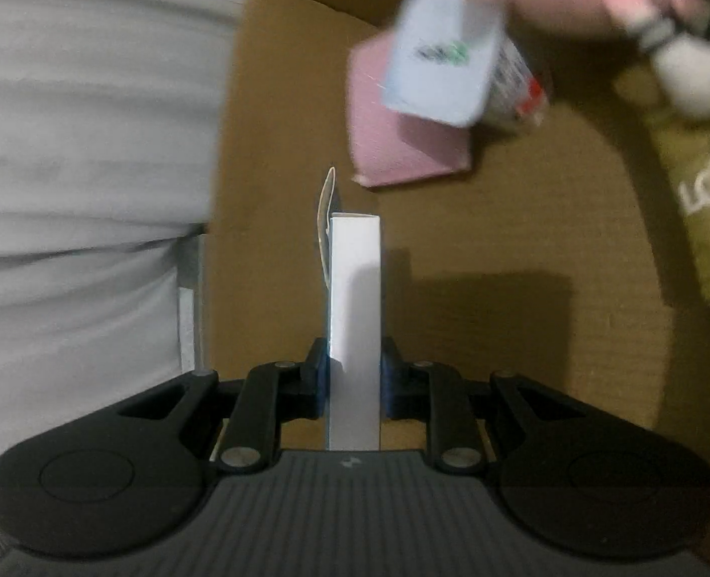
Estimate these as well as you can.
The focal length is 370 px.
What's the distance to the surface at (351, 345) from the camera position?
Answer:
4.8 inches
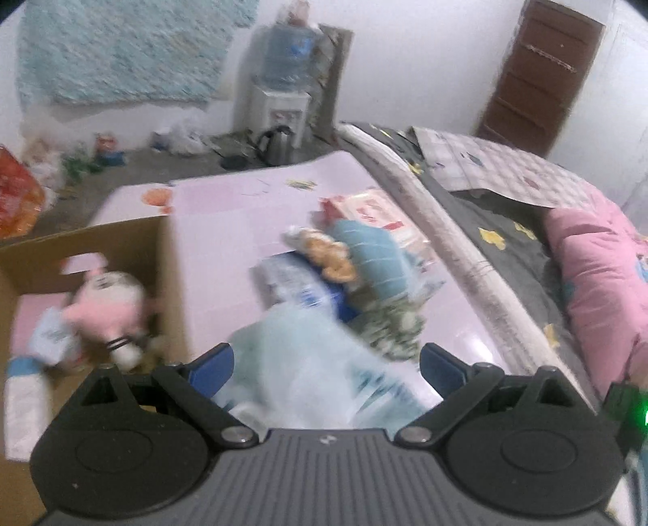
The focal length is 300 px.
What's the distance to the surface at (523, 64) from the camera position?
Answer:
70.3 inches
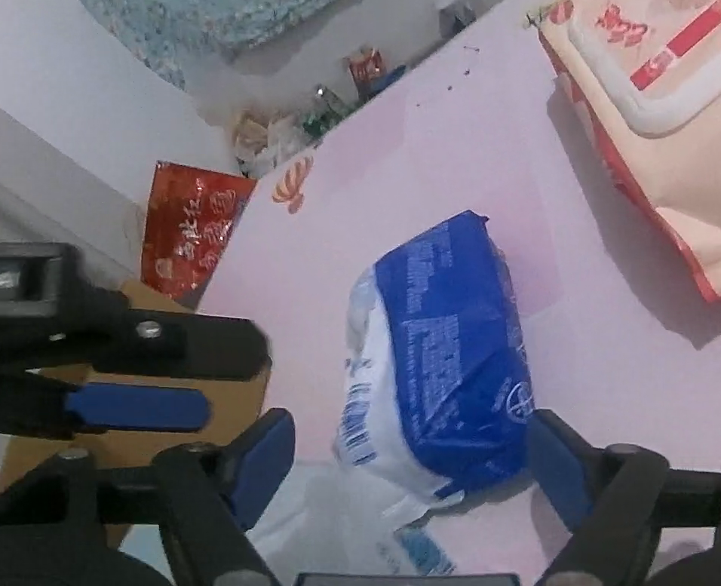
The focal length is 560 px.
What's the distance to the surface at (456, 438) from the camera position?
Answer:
8.2 inches
